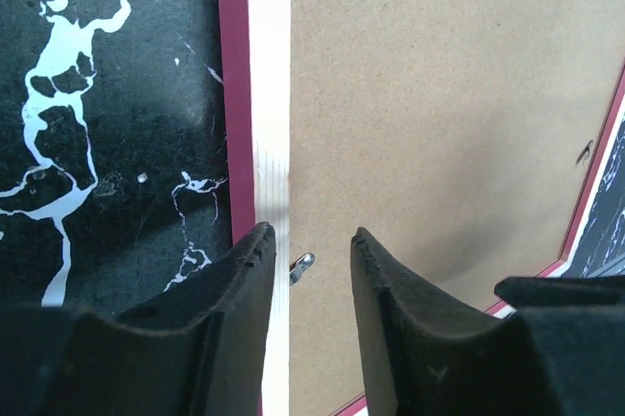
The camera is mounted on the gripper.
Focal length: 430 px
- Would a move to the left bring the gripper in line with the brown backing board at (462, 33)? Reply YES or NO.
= NO
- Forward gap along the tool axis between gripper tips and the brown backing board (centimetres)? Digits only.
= 9.4
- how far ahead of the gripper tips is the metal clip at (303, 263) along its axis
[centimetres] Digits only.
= 1.0
